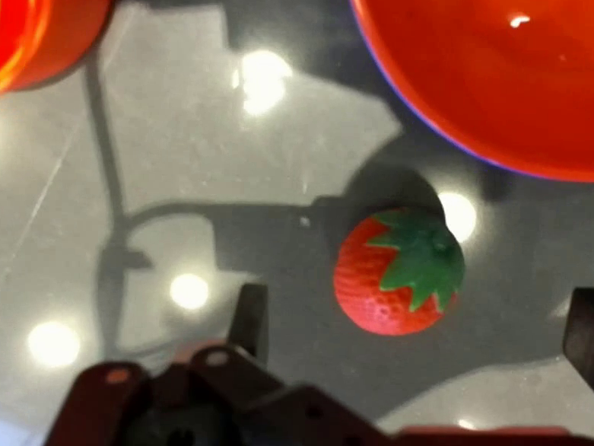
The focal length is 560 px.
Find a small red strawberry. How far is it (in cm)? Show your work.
Position in the image: (399, 269)
Edges: (383, 334), (414, 209)
Span in the image = √((414 − 383)² + (334 − 209)²) = 129 px
Actual span ≈ 4.4 cm
Depth = focal length × actual span ÷ span in the image = 560 × 4.4 ÷ 129 = 19.1 cm
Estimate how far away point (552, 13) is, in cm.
17.7
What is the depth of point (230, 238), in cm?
22.4
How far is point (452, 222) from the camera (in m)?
0.214
